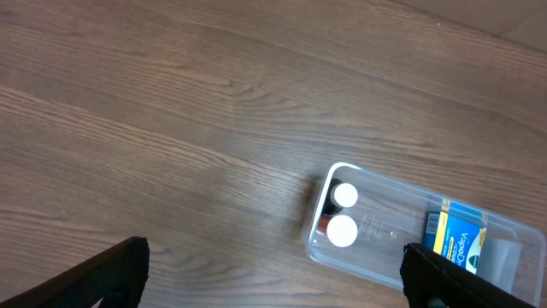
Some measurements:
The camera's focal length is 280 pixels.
Query: Between the spot at pixel (298,139) and the spot at pixel (320,216), which is nearer the lens?
Result: spot at pixel (320,216)
Query: Taking 0.3 m as the threshold, is the spot at pixel (225,124) beyond it from the camera? Reply YES or NO.
Result: YES.
Query: Is the spot at pixel (354,157) at less than 1 m from the camera? Reply YES or NO.
Result: YES.
